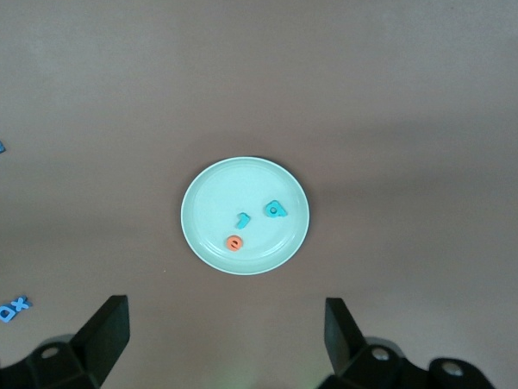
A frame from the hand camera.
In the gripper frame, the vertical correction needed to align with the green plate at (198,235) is 7 centimeters down.
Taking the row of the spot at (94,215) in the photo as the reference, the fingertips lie below it.
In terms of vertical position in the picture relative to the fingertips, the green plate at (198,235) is further up.
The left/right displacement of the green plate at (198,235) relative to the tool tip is 7 centimeters to the left.
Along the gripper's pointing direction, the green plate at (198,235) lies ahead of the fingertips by 37 centimeters.
